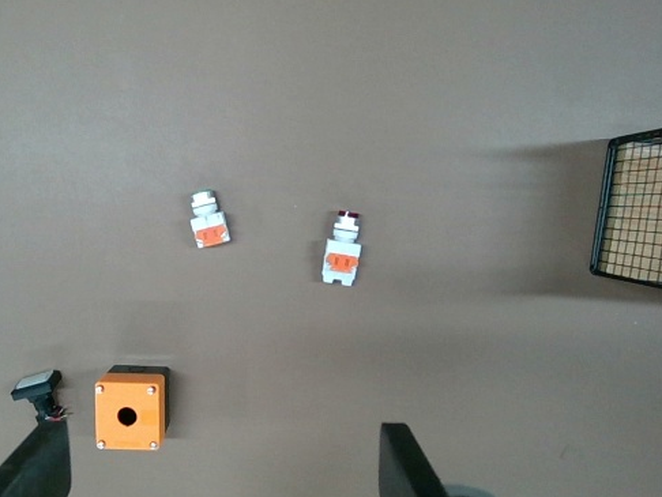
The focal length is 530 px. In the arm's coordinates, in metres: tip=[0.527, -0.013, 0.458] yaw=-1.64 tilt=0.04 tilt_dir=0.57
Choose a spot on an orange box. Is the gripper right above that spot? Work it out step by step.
Orange box: pixel (131, 391)
Going straight down, the gripper lands at: (258, 283)
Gap right in the picture ≈ -0.141 m
Gap up in the picture ≈ -0.111 m
Picture right, in the arm's axes = (cos(yaw), sin(yaw)) = (cos(-1.64), sin(-1.64)) = (-0.069, -0.998)
Picture up, in the arm's axes = (-sin(yaw), cos(yaw)) = (0.998, -0.069)
Move = gap right × picture right + gap up × picture up = -0.141 × (-0.069, -0.998) + (-0.111) × (0.998, -0.069) = (-0.101, 0.148) m
Target = tip + move = (0.527, -0.013) + (-0.101, 0.148) = (0.426, 0.135) m
Length of the move = √((-0.101)² + 0.148²) = 0.179 m
Lined up (within 0.02 m)? 0.179 ≥ 0.02, so no
